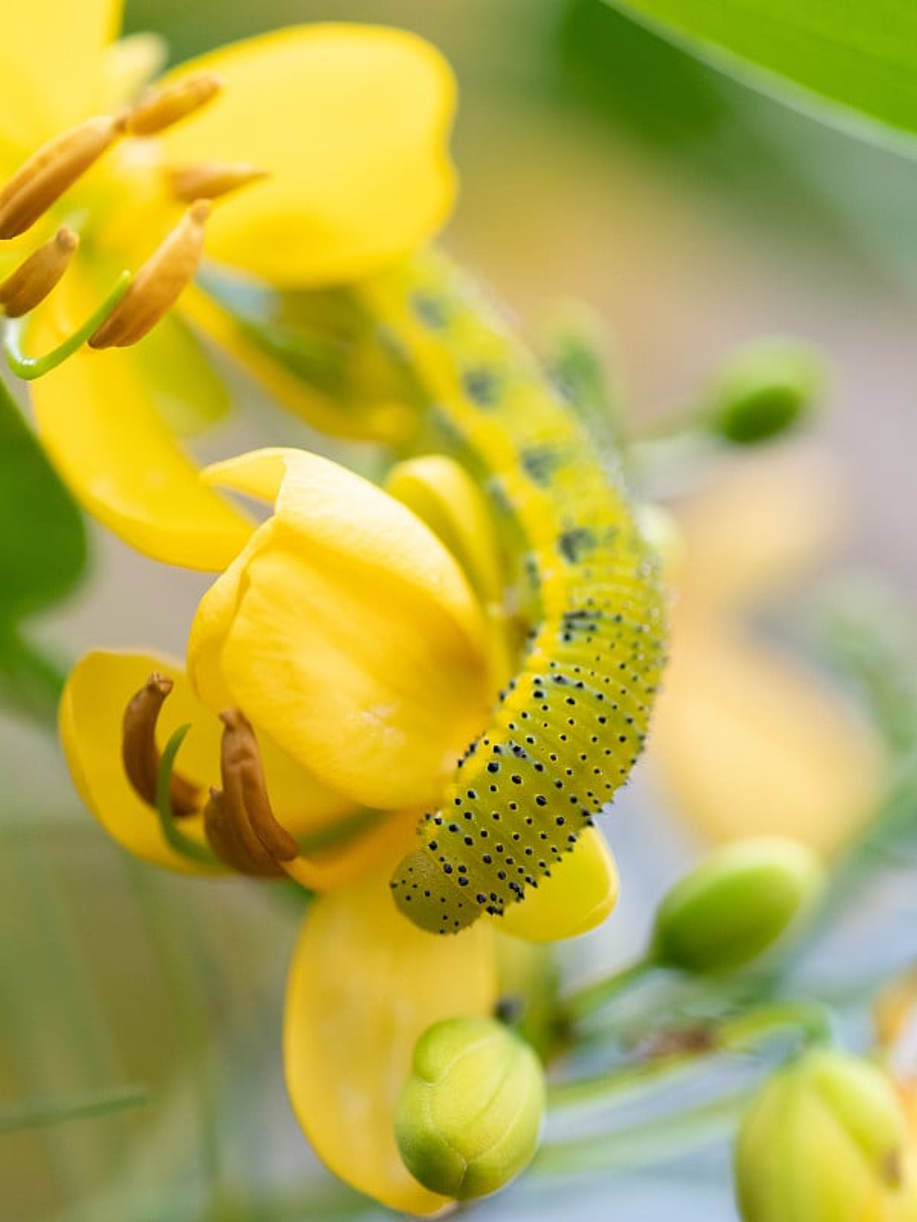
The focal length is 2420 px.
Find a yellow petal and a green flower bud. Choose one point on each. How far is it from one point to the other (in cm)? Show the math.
Yellow petal: pixel (344, 634), depth: about 10.8 cm
Green flower bud: pixel (469, 1108), depth: about 10.8 cm
Difference across the image: about 2.2 cm
Depth difference = 10.8 - 10.8 = 0.0 cm
Straight-line distance = sqrt(difference across the image^2 + depth difference^2) = sqrt(2.2^2 + 0.0^2) = 2.2 cm
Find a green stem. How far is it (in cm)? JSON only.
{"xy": [696, 1053], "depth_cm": 12.8}
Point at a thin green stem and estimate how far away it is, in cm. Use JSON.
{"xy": [644, 1140], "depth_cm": 13.6}
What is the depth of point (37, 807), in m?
0.144
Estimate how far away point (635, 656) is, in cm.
11.6
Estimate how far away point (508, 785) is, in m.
0.107
